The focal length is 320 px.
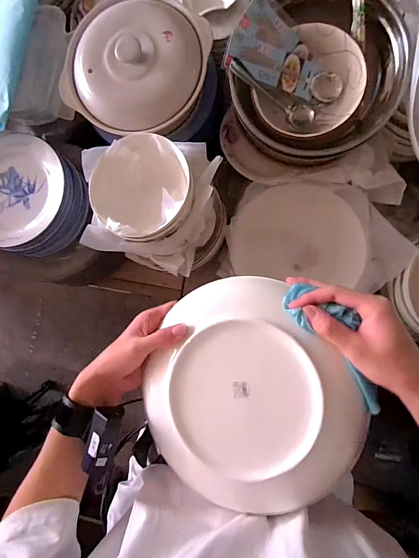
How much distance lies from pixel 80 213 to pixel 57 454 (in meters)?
0.408

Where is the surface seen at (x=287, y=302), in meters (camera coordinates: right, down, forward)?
(0.081, 0.025, 0.332)

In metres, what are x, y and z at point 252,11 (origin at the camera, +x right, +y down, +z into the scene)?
(0.066, -0.411, 0.490)

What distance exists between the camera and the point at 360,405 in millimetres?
312

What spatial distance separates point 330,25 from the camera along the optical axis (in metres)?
0.498

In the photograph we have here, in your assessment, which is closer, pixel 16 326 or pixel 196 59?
pixel 196 59

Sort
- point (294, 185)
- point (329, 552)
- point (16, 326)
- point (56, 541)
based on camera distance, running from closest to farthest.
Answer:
1. point (329, 552)
2. point (56, 541)
3. point (294, 185)
4. point (16, 326)

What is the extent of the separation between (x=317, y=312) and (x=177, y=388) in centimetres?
17.1

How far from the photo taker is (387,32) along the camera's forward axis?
488 mm

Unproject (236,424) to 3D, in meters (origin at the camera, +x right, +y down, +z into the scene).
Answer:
(0.028, 0.152, 0.334)

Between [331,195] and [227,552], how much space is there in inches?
21.75

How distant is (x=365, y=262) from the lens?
0.591 metres

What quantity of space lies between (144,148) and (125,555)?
19.37 inches

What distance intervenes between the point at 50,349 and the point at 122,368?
1656mm

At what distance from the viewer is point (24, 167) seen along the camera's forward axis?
1.854 feet

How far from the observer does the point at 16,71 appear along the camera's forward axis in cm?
54.9

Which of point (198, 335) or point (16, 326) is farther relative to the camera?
point (16, 326)

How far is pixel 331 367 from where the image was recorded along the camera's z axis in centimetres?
32.1

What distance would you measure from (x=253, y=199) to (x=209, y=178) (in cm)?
16.3

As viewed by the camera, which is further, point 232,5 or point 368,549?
point 232,5

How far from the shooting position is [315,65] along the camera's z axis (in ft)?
1.723

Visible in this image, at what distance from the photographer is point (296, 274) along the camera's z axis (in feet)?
2.076

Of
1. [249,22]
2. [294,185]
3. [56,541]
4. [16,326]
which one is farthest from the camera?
[16,326]
